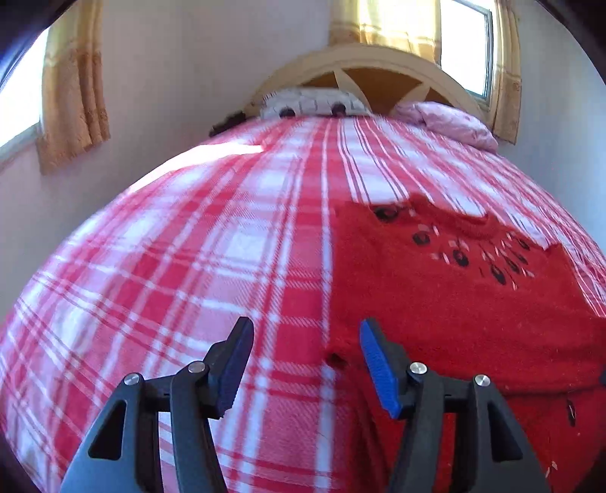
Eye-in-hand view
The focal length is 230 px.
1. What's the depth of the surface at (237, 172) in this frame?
385 millimeters
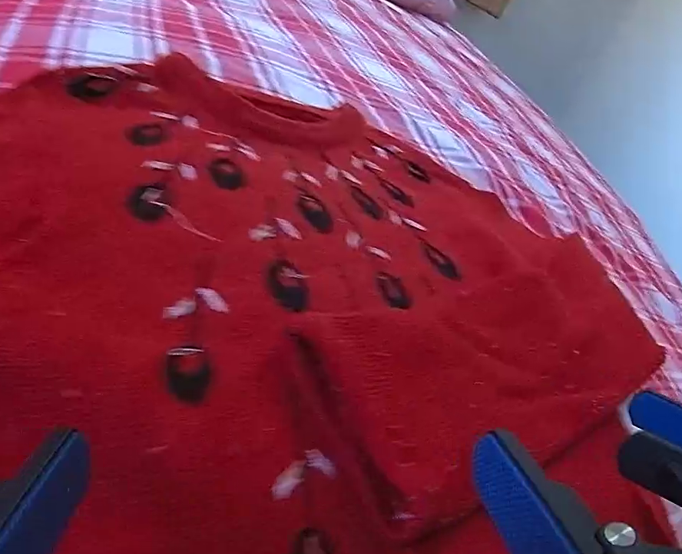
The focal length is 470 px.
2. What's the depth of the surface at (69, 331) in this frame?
136 millimeters
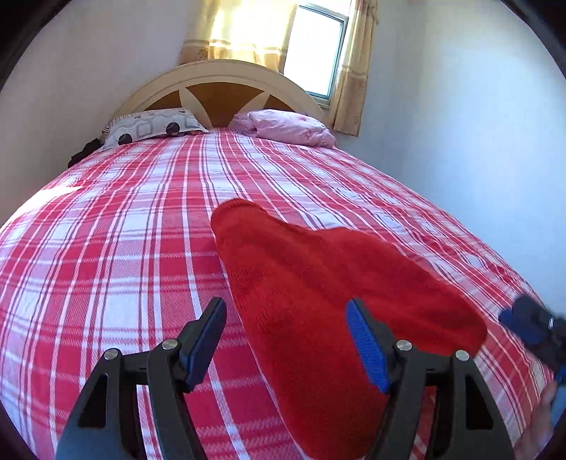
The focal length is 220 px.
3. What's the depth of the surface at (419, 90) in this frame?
1341 millimeters
